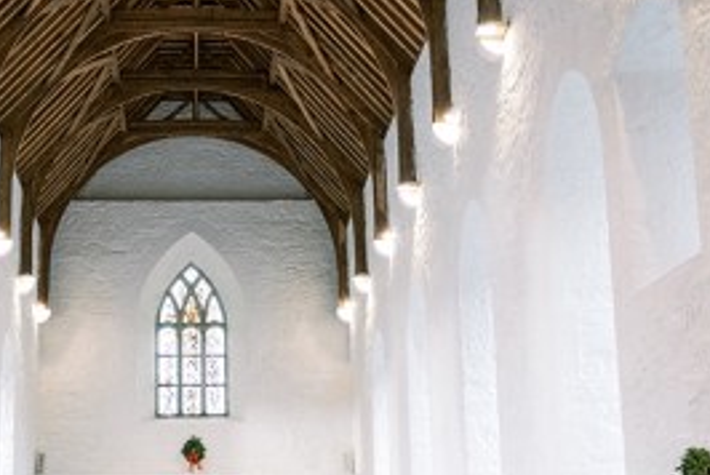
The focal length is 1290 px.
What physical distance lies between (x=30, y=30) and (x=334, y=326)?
30.2ft

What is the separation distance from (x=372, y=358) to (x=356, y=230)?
220 centimetres

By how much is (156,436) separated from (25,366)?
3.09 metres

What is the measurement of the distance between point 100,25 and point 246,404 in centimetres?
800

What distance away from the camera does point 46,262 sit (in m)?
23.3

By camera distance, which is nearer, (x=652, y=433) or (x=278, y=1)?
(x=652, y=433)

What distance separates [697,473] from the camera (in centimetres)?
742

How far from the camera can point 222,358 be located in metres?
24.0

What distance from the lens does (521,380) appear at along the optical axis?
11720 mm

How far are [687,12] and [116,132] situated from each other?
1669cm

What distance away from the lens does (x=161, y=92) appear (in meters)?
22.5

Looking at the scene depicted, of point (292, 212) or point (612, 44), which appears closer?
point (612, 44)

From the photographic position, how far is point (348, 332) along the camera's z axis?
78.8ft

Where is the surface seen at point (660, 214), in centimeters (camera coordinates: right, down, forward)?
(197, -14, 881)

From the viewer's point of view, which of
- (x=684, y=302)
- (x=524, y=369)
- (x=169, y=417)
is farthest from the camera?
(x=169, y=417)

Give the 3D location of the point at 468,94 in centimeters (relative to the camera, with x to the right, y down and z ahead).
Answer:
(112, -143, 1343)

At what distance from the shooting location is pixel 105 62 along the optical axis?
66.9ft

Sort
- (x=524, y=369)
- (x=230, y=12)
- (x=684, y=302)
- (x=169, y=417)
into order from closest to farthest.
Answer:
(x=684, y=302), (x=524, y=369), (x=230, y=12), (x=169, y=417)

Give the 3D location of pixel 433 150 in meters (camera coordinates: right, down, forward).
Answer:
(0.88, -0.99, 15.23)

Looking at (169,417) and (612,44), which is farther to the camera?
(169,417)

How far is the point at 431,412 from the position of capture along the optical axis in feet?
51.4

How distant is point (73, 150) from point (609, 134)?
47.7 ft

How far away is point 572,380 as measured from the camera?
10.8 metres
